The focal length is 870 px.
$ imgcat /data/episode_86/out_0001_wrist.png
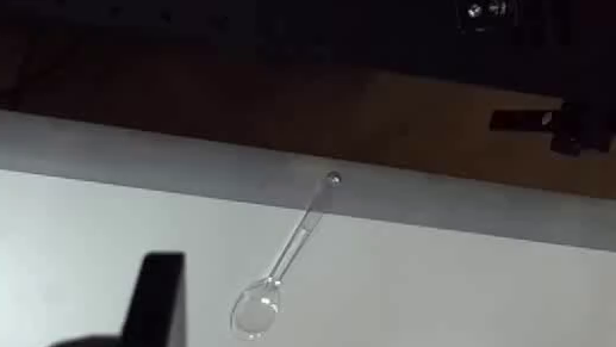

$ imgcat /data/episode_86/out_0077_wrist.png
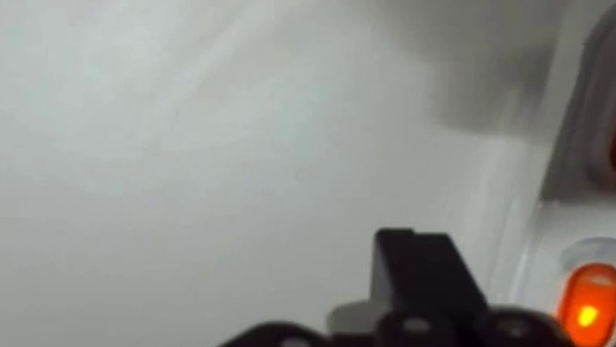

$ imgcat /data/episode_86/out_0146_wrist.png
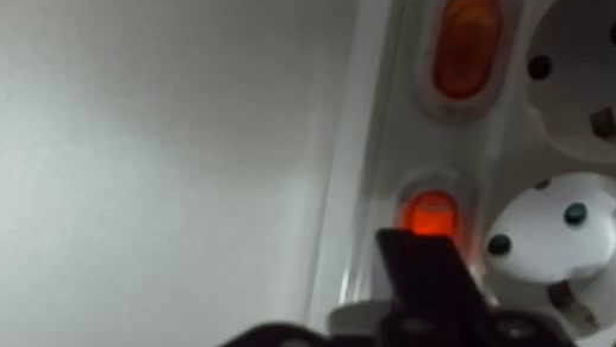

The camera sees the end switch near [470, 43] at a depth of 6.7 inches.
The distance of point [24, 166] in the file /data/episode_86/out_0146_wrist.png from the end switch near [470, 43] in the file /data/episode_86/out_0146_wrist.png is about 4.4 inches.
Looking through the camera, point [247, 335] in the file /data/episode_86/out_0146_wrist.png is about 4.8 inches away.
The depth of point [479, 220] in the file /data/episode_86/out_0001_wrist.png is 23.4 inches.
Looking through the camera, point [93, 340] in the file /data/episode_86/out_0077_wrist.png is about 10.6 inches away.
